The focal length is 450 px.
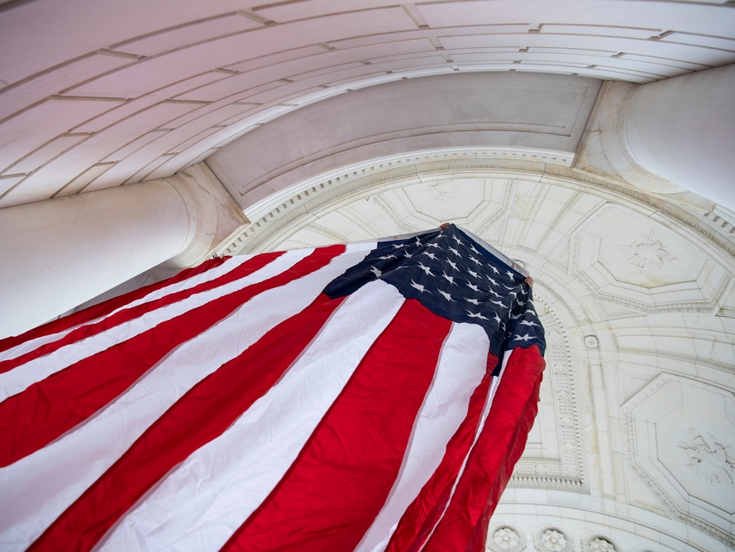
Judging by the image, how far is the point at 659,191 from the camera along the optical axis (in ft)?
19.8

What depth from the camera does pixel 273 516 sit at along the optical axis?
231 centimetres

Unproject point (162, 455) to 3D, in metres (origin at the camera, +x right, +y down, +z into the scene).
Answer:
(-1.11, 0.97, 2.41)

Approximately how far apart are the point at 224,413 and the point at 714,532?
9849 millimetres

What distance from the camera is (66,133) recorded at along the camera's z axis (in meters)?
3.12

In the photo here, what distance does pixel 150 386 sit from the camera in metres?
2.85

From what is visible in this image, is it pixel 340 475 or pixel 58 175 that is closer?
pixel 340 475

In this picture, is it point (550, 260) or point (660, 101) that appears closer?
point (660, 101)

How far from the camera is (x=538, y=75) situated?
6.05 metres

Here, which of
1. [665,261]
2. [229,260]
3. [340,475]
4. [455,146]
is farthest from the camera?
[665,261]

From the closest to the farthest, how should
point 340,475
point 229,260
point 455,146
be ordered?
1. point 340,475
2. point 229,260
3. point 455,146

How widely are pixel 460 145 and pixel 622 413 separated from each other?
6.68 m

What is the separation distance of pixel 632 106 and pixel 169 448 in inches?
222

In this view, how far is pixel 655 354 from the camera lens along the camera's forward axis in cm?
887

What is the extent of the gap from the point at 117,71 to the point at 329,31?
1.41 m

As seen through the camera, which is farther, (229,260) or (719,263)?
(719,263)

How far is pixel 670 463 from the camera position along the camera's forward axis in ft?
29.3

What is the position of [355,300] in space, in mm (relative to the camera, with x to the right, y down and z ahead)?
(-114, 213, 4002)

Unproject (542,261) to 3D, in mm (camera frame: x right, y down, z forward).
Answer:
(3567, -305, 9267)

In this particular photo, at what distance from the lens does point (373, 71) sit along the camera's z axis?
5069 millimetres

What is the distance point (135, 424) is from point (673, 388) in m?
9.62

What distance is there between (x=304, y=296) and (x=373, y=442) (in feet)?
5.71

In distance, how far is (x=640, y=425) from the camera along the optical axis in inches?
364
